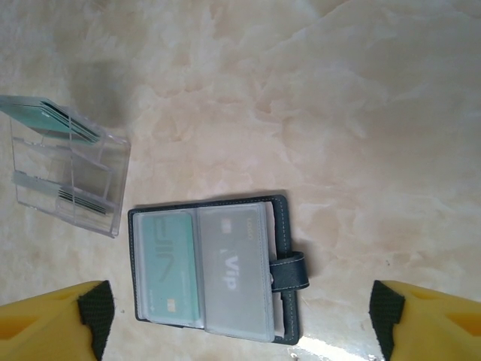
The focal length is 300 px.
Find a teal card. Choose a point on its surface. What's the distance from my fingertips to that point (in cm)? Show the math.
Where the fingertips would meet: at (242, 295), depth ~ 9.3 cm
Teal card: at (169, 291), depth ~ 24.8 cm
Forward = object depth - fingertip depth = 24.8 - 9.3 = 15.5 cm
Right of the fingertips ~ -6.0 cm
Down from the fingertips ~ 5.5 cm
Straight-line distance = sqrt(forward**2 + right**2 + down**2) = sqrt(15.5**2 + (-6.0)**2 + 5.5**2) = 17.5 cm
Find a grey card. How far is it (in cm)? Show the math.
Position in the image: (239, 310)
Edge pixels: (231, 205), (240, 337)
Span in pixels = sqrt((240 - 231)**2 + (337 - 205)**2) = 132 px
Physical span ~ 9.5 cm
Depth = focal length * physical span / span in pixels = 300 * 9.5 / 132 = 21.6 cm
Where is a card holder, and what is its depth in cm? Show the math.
Position in the image: (218, 270)
Edge pixels: (213, 200), (224, 335)
Span in pixels = sqrt((224 - 213)**2 + (335 - 200)**2) = 135 px
Physical span ~ 10.1 cm
Depth = focal length * physical span / span in pixels = 300 * 10.1 / 135 = 22.4 cm
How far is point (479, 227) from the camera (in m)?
0.160
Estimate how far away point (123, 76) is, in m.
0.301
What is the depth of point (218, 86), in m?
0.245
